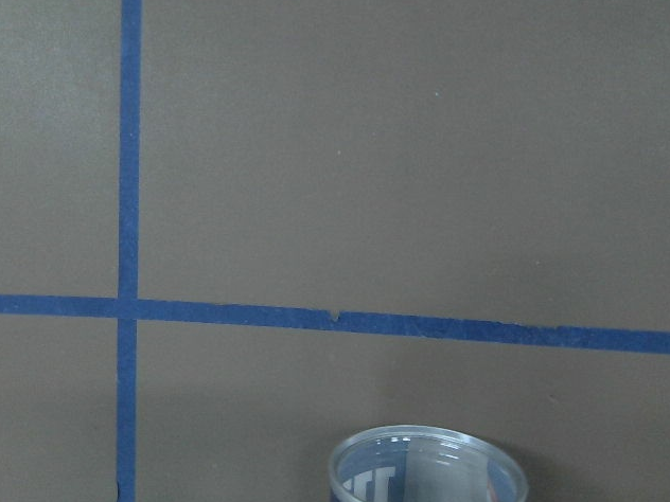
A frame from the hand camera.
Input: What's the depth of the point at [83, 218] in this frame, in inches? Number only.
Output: 10
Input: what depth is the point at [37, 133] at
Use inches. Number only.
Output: 10
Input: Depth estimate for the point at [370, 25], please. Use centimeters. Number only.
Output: 23
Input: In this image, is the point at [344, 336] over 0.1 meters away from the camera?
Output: yes
